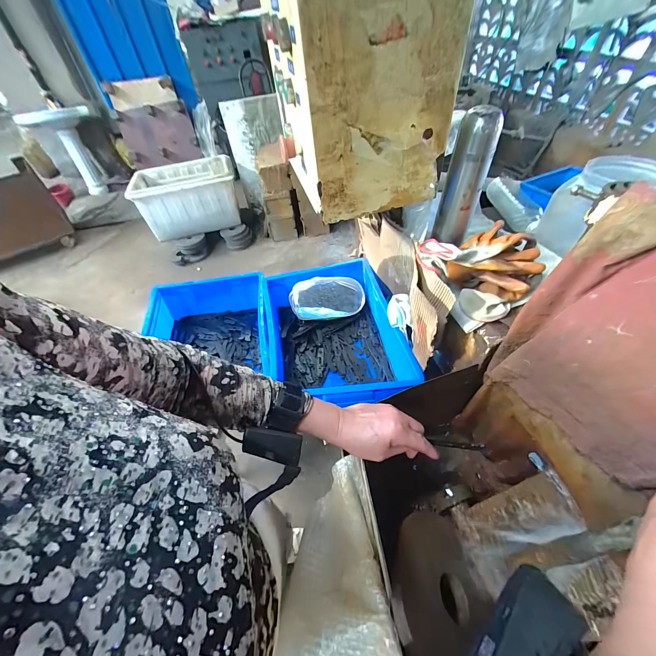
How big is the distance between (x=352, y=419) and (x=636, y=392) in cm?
29.2

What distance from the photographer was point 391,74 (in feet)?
1.167

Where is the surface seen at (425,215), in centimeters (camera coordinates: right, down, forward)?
(17.5, -20.2, 53.2)

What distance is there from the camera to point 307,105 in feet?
1.203

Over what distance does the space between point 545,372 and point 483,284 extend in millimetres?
205

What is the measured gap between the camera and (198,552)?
0.179 m

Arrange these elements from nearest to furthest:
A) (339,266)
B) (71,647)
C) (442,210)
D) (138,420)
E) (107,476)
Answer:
(71,647)
(107,476)
(138,420)
(442,210)
(339,266)

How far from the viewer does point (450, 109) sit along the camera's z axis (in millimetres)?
407

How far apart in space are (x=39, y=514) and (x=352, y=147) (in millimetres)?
462

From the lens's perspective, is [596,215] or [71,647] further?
[596,215]

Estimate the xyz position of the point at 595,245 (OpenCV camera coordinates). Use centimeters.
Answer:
(31.3, -9.6, 34.6)

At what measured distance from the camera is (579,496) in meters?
0.338

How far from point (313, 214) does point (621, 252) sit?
6.537 feet

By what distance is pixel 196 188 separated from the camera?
207.1cm

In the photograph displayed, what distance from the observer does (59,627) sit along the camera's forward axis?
0.128 m

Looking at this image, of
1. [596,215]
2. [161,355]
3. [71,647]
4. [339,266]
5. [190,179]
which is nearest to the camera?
[71,647]

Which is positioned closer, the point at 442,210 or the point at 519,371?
the point at 519,371

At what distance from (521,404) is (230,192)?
87.44 inches

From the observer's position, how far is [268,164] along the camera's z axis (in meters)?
2.001

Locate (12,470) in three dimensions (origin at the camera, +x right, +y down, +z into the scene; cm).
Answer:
(-15.2, 6.9, 14.3)

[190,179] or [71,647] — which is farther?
[190,179]

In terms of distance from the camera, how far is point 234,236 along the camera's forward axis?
88.98 inches

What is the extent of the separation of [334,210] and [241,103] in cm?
203.3
